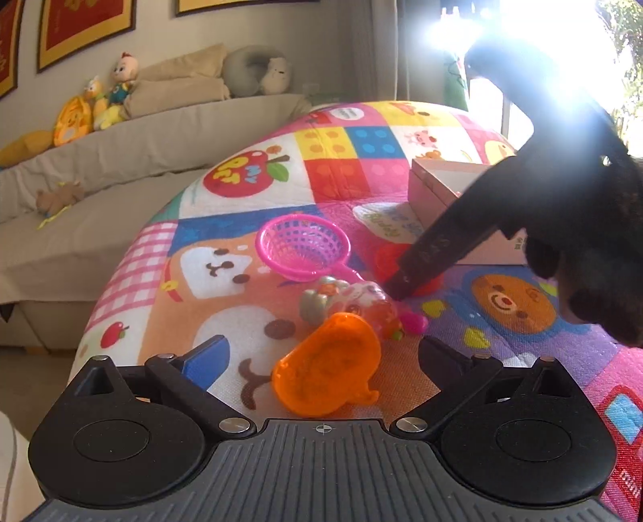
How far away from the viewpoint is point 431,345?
11.8 centimetres

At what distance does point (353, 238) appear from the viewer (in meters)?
0.331

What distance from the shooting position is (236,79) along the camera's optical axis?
103.5cm

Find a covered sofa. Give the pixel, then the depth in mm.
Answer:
(101, 160), 980 mm

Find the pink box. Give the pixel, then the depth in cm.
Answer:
(434, 188), 30.7 cm

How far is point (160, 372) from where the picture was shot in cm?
8.2

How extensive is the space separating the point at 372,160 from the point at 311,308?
386 mm

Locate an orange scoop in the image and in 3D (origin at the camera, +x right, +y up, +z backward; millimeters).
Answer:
[326, 374], at (2, -47, -126)

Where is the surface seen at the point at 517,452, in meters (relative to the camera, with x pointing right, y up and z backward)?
(0.041, -0.039, -0.044)

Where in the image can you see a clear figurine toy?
[350, 305]

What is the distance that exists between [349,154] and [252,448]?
503 mm

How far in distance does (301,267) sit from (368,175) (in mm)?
276

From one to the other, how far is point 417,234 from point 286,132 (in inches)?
13.25

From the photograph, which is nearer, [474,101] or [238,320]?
[238,320]

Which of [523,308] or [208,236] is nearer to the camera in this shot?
[523,308]

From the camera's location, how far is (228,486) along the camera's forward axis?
0.136 ft

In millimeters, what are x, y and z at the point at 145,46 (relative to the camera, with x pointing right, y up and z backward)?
(-831, 1034, -947)

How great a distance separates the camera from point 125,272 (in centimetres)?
27.7

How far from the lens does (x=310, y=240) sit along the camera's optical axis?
0.284m

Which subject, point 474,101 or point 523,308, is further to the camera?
point 474,101

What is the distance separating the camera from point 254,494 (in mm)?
40
